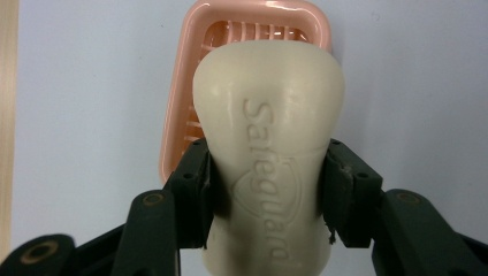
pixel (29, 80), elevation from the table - 0 millimeters
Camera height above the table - 163 millimeters
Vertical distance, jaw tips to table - 53 millimeters
